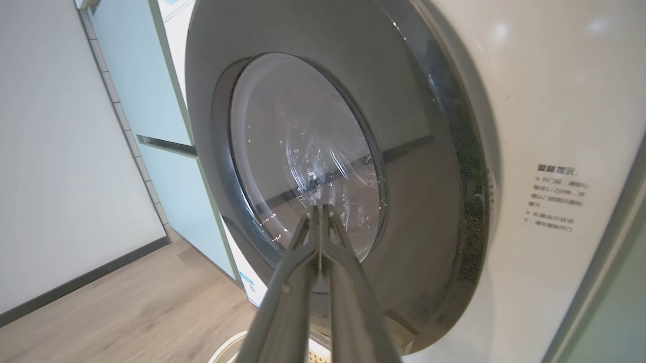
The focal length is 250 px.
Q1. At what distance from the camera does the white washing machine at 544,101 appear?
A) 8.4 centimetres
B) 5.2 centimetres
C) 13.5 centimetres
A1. C

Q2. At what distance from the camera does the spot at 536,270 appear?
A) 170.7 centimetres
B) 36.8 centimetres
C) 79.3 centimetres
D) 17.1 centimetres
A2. D

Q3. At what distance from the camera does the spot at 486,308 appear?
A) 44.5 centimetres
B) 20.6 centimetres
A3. B

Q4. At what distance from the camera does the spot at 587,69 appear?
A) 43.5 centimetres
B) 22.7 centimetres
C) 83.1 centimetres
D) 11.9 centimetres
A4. D

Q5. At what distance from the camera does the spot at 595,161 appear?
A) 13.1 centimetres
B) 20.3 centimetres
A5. A

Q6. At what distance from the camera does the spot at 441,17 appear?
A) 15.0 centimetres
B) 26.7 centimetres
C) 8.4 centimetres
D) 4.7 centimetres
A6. A

